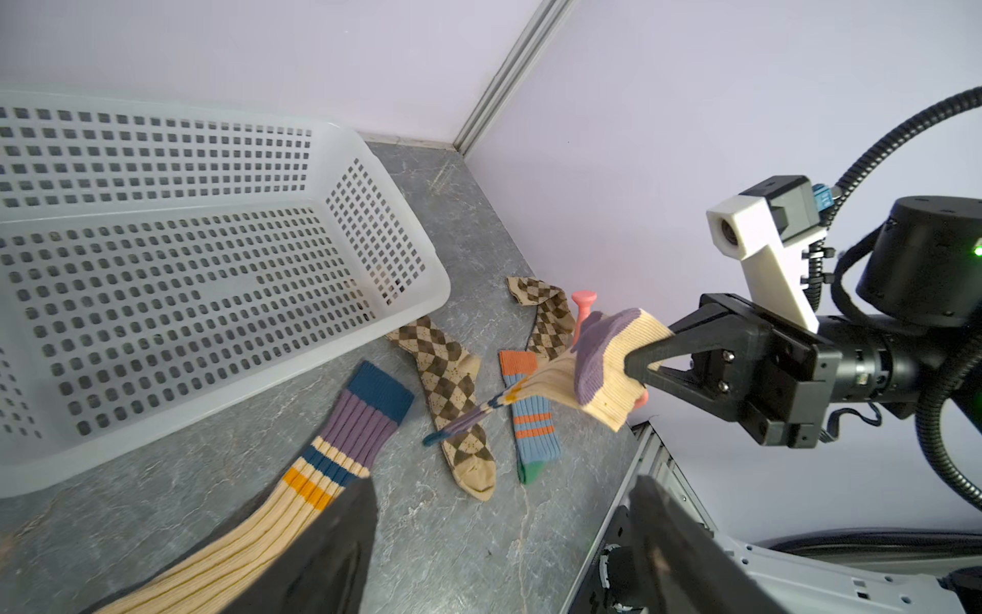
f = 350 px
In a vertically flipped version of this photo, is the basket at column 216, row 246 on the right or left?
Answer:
left
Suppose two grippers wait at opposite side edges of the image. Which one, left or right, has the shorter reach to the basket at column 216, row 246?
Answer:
left
